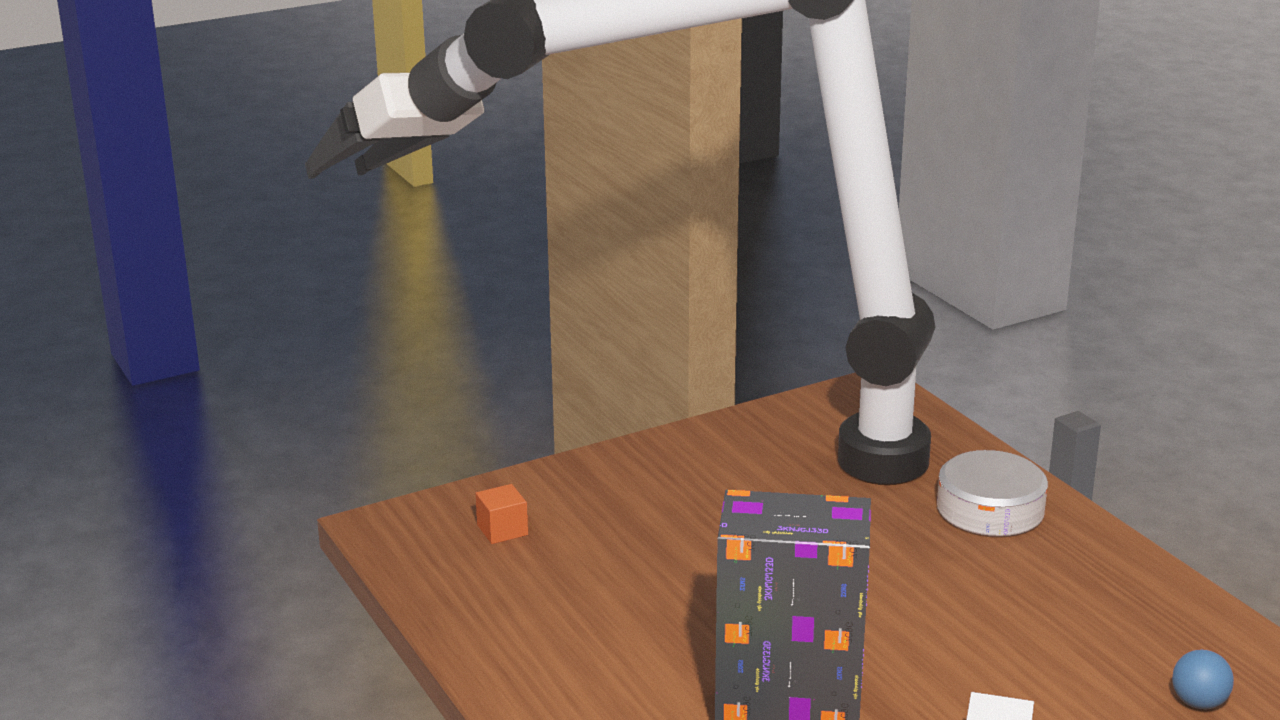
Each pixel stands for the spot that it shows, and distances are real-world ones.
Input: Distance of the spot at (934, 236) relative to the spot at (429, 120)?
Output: roughly 231 centimeters
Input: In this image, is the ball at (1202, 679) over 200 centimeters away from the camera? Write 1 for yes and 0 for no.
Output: 0
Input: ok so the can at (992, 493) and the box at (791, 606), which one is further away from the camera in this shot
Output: That would be the can.
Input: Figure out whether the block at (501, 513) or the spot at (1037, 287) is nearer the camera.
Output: It's the block at (501, 513).
